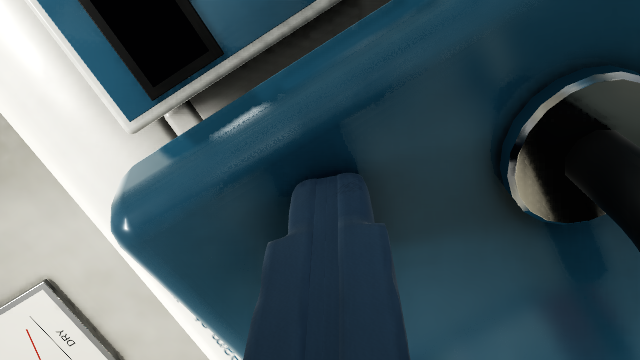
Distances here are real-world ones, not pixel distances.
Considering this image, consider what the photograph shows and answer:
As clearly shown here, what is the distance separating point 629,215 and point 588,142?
26mm

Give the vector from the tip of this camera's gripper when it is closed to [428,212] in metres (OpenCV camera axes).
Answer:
(0.028, -0.001, 0.007)

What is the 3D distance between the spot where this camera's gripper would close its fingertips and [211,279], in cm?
4.3

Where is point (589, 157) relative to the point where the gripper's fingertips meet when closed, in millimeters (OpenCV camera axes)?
(65, -17, -16)

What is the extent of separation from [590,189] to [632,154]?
13mm

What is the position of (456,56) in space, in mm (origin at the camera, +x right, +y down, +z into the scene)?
(35, -32, 136)

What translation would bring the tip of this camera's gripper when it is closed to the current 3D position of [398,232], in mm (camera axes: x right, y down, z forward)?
(19, 5, 9)

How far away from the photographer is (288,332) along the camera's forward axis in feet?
0.301

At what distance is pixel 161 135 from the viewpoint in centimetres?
25.8

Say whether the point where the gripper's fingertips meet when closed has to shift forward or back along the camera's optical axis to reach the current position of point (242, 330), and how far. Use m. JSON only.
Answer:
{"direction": "forward", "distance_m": 0.021}

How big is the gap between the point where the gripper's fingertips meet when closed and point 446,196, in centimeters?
3.4

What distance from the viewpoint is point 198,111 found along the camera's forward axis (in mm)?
254

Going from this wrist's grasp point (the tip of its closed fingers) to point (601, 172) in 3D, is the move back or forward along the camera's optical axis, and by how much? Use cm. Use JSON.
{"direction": "back", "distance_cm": 2.1}

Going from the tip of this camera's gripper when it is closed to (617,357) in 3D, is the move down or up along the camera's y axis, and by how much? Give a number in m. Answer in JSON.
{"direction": "down", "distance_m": 0.058}

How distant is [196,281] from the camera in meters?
0.162

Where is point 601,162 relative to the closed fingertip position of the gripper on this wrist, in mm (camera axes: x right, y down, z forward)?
(66, -16, -20)

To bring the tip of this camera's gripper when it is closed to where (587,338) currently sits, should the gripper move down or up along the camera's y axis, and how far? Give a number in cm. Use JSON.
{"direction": "down", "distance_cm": 4.8}

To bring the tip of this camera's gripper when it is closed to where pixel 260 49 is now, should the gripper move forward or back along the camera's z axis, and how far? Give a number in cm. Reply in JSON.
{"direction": "forward", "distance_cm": 4.9}

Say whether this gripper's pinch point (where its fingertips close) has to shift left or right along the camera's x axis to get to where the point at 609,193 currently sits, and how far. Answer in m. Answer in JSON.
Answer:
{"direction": "right", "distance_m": 0.065}
